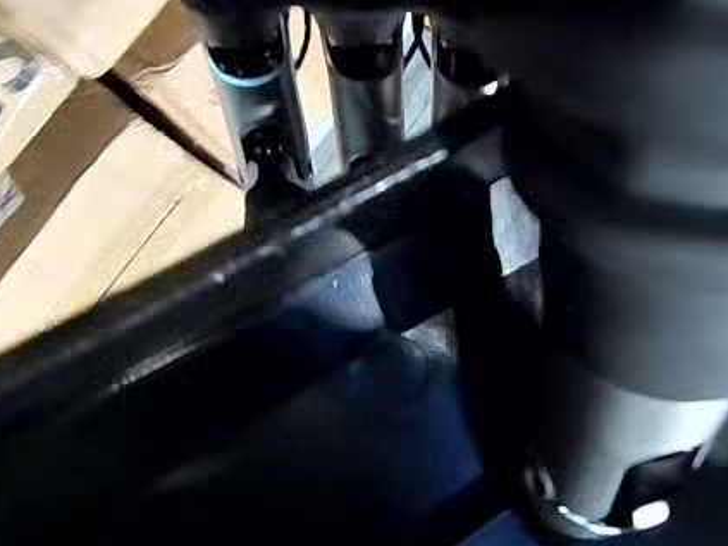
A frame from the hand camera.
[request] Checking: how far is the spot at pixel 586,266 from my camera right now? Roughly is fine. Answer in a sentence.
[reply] The spot at pixel 586,266 lies at roughly 6 cm from the camera.
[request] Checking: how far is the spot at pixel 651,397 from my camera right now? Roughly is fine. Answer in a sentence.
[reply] The spot at pixel 651,397 lies at roughly 7 cm from the camera.
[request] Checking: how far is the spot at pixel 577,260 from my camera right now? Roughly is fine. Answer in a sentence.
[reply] The spot at pixel 577,260 lies at roughly 6 cm from the camera.
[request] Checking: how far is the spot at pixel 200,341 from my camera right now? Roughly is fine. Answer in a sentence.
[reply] The spot at pixel 200,341 lies at roughly 9 cm from the camera.
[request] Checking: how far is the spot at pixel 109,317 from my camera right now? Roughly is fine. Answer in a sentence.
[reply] The spot at pixel 109,317 lies at roughly 8 cm from the camera.
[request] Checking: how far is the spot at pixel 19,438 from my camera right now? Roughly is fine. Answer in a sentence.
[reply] The spot at pixel 19,438 lies at roughly 9 cm from the camera.
